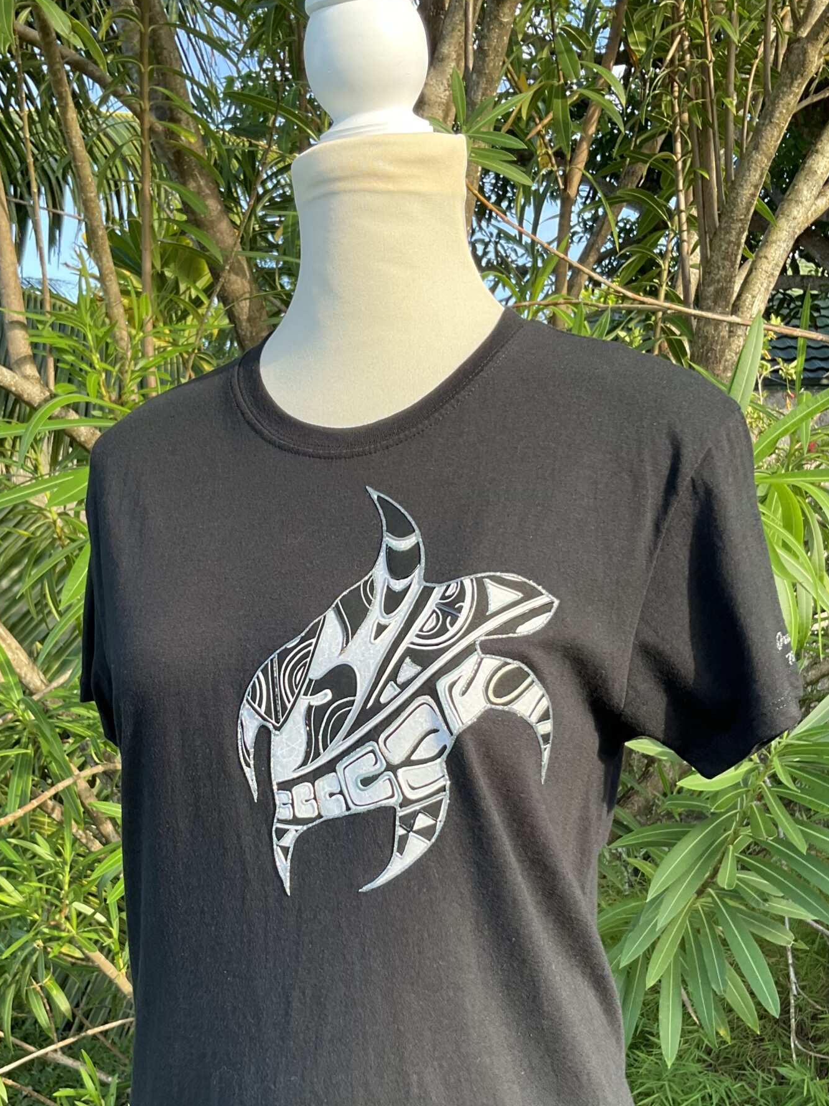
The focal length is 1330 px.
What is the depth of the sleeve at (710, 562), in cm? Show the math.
Opposite edges: (737, 410), (687, 762)
True size ≈ 21.2 cm
Size in pixels = √((737 - 687)² + (762 - 410)²) = 356 px
Distance = focal length · true size / size in pixels = 1330 · 21.2 / 356 = 79.2 cm
